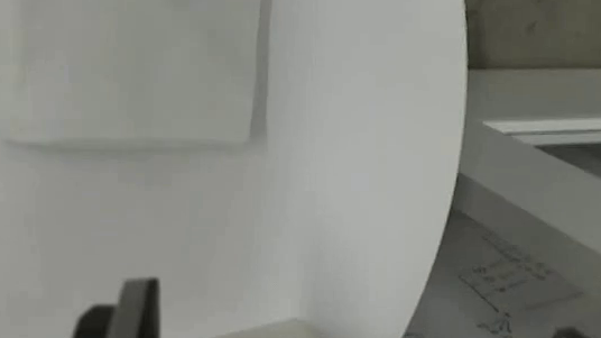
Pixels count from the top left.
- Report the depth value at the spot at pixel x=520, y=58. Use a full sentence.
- From the lens, the spot at pixel x=520, y=58 is about 171.7cm away.
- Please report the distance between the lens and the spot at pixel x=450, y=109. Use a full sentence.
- The distance between the lens and the spot at pixel x=450, y=109 is 66.6cm.
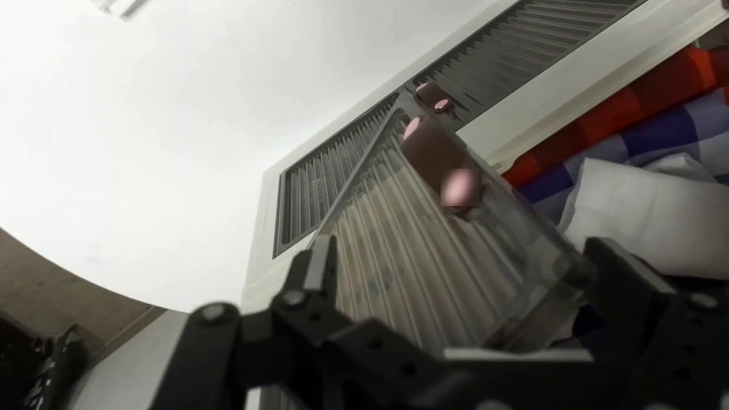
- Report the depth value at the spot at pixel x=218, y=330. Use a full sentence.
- From the lens, the spot at pixel x=218, y=330 is about 10.3cm away.
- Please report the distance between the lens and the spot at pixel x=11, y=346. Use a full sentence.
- The distance between the lens and the spot at pixel x=11, y=346 is 144.3cm.
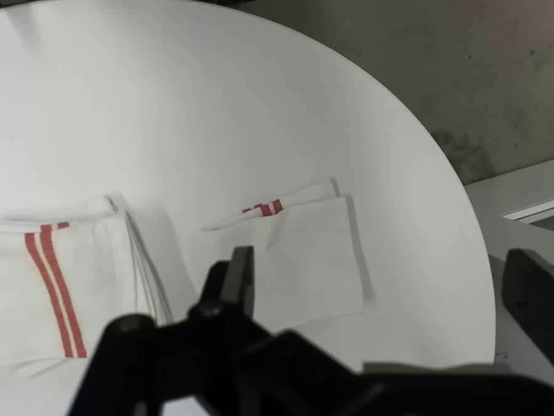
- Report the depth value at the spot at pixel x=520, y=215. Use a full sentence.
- From the lens, the spot at pixel x=520, y=215 is about 115.1cm away.
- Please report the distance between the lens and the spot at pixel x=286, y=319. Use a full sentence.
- The distance between the lens and the spot at pixel x=286, y=319 is 54.4cm.
